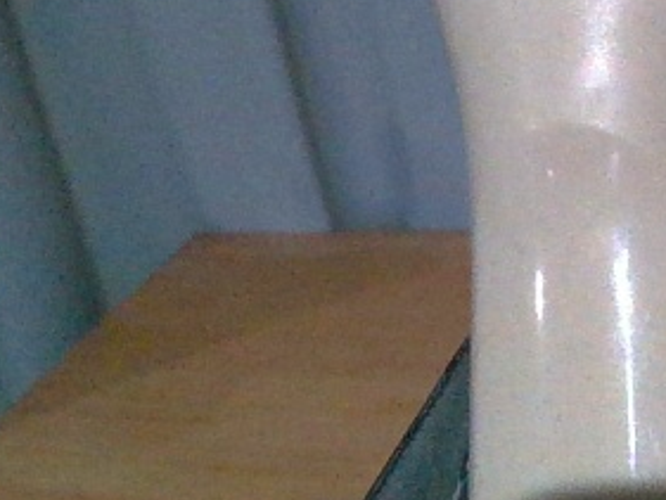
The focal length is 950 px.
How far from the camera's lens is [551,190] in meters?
0.076

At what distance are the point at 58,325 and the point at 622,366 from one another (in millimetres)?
890

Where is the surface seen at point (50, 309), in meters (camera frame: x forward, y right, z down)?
(0.909, -0.247, 0.050)

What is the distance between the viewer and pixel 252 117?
2.555 ft

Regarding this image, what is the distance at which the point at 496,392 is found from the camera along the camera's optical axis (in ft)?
0.249

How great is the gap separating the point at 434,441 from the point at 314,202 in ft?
2.371

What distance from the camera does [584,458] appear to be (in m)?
0.070

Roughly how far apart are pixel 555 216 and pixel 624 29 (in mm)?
17

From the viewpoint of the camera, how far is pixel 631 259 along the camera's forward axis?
0.072 m

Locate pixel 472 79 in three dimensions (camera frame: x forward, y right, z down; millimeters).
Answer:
(84, 13, -15)

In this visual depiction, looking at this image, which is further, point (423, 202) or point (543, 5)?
point (423, 202)

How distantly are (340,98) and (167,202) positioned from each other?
7.61 inches

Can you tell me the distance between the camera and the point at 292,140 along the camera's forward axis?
30.68 inches

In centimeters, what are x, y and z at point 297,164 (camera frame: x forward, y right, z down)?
(78.9, -2.7, -7.1)

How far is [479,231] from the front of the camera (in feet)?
0.269

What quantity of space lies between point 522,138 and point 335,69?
669 millimetres

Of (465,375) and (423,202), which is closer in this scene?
(465,375)

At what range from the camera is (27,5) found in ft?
2.605

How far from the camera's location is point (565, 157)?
76 millimetres
